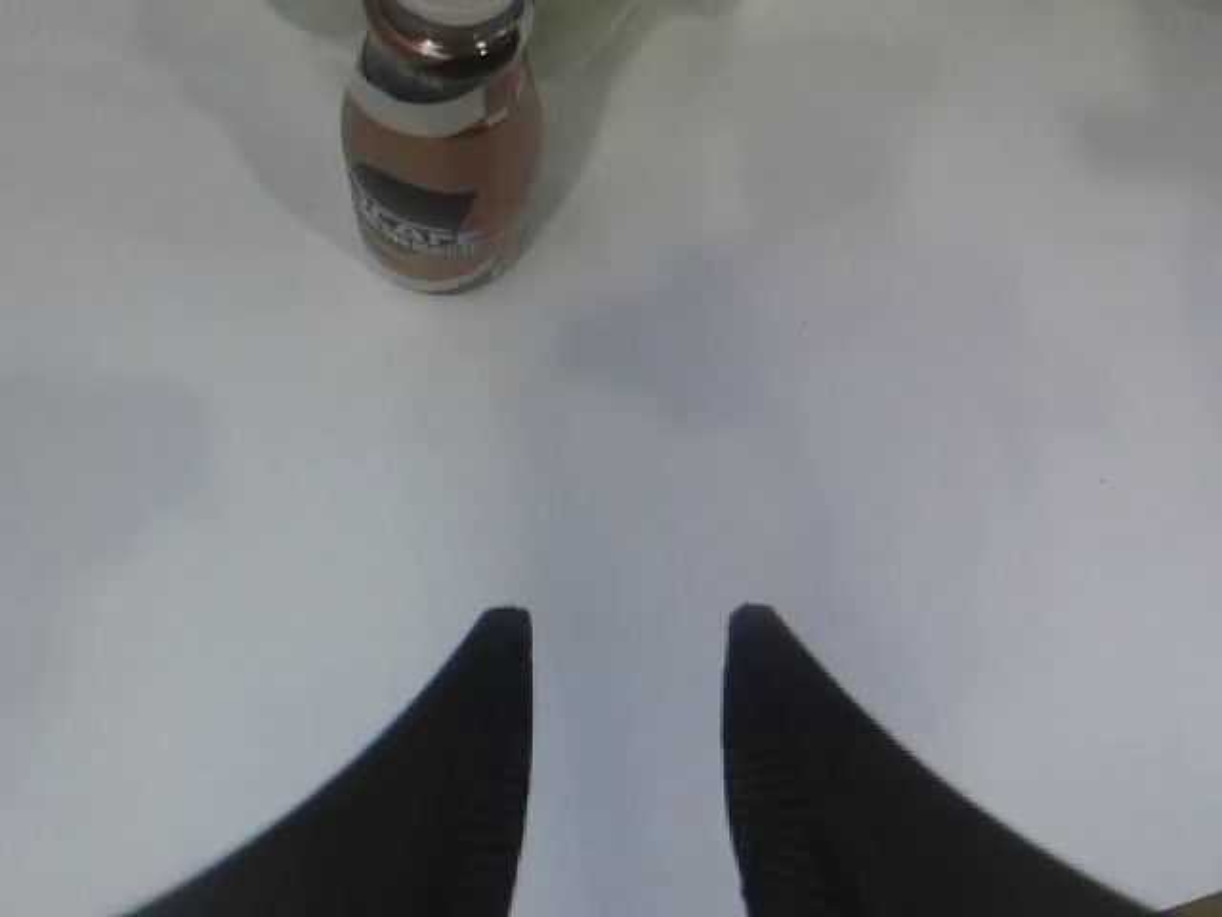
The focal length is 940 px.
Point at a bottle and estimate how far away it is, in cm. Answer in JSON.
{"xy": [443, 113], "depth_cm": 22.9}
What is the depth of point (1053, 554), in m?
0.366
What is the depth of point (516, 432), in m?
0.335
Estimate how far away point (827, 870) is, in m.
0.071
